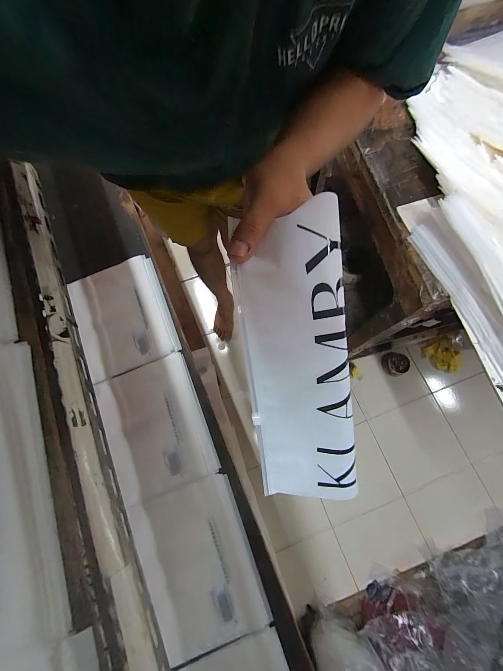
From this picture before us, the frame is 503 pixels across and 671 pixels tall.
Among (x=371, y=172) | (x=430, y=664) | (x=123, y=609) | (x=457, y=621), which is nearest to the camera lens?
(x=123, y=609)

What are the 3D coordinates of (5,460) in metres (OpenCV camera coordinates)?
(-0.270, 0.137, 0.286)

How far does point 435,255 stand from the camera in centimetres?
36.6

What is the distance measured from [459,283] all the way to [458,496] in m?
1.08

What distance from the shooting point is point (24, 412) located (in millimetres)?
300

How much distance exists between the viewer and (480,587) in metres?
0.79

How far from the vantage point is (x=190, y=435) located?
2.100 feet

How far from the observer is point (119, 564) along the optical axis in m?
0.27

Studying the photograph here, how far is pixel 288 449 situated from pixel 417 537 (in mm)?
1065

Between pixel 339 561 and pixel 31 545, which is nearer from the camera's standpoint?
pixel 31 545

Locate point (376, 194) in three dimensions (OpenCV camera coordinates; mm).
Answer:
(204, -229, 425)

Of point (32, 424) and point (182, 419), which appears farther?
point (182, 419)

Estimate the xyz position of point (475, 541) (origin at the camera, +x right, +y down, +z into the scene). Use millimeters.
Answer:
(769, 707, 896)

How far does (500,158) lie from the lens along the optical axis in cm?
35.7

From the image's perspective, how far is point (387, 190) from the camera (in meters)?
0.42

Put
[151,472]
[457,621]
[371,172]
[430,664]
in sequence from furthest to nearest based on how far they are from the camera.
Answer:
[457,621] > [430,664] > [151,472] > [371,172]

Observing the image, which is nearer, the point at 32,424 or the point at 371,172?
the point at 32,424

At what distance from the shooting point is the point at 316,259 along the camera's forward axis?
0.19 m

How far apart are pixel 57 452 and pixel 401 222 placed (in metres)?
0.56

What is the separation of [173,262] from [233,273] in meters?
1.15

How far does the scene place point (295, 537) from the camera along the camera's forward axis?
92.2cm

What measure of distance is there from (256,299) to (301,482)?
0.661ft

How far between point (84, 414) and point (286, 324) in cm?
27.3
